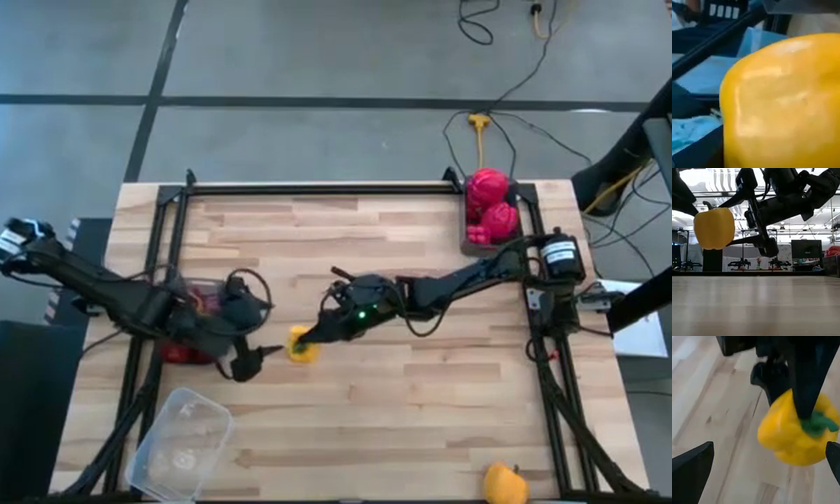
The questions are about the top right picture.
depth of the pepper near <820, 134> = 8 cm
camera depth of the spot at <708, 143> = 9 cm
the spot at <736, 119> observed depth = 9 cm
camera-to-spot at <730, 136> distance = 9 cm
the spot at <741, 159> observed depth = 9 cm
